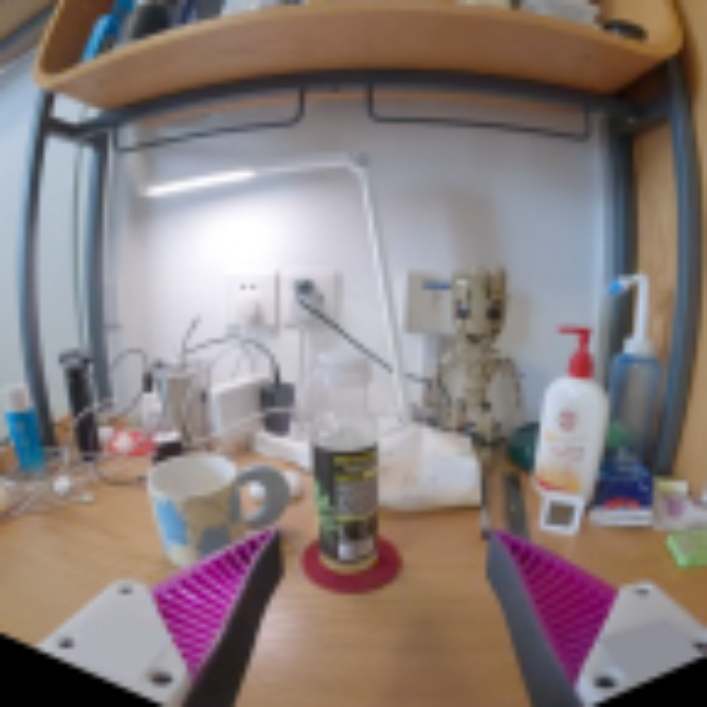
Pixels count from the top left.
> Am I right that the surface at (405, 316) is closer to the camera than the mug at (208, 503), or not? Yes or no?
no
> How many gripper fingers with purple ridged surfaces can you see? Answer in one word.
Two
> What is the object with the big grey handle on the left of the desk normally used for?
Holding drinks
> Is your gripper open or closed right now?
It is open
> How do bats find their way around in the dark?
Most bats use echolocation, making high-pitched calls and listening for the echoes.
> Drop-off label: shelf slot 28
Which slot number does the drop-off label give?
Slot 28
